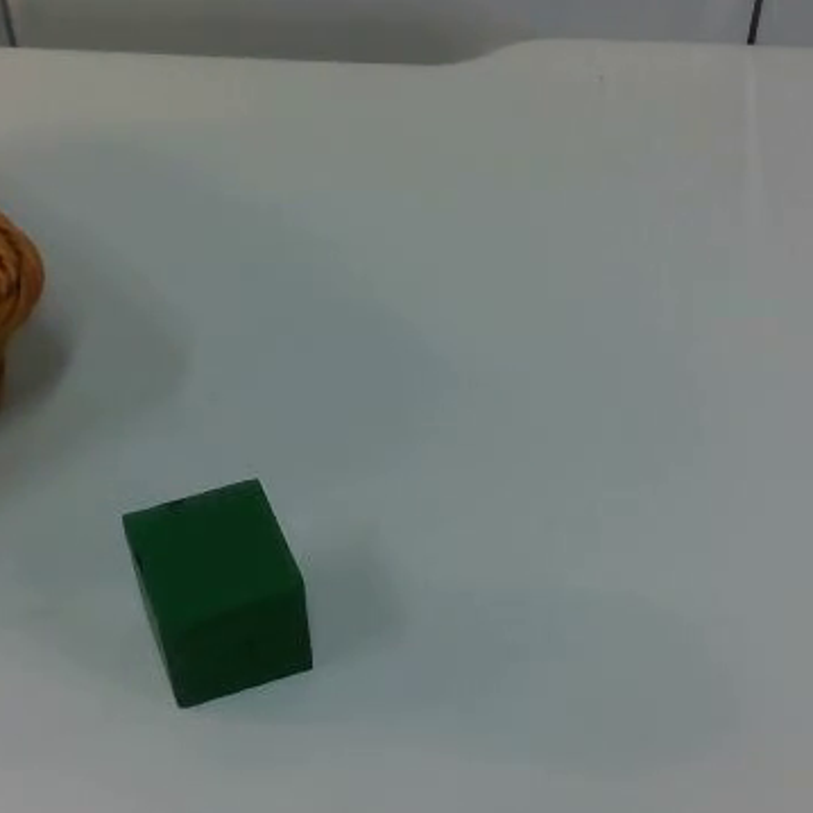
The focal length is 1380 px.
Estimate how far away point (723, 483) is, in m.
0.515
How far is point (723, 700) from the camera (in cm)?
45.4
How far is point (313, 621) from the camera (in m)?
0.485
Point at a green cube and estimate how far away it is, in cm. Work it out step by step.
Location: (218, 578)
Endpoints: (193, 496), (252, 684)
Size in pixels = √((252 - 193)² + (684 - 496)²) = 197 px
Physical size ≈ 6.6 cm
Distance from the camera = focal length · physical size / size in pixels = 1380 · 6.6 / 197 = 46.2 cm
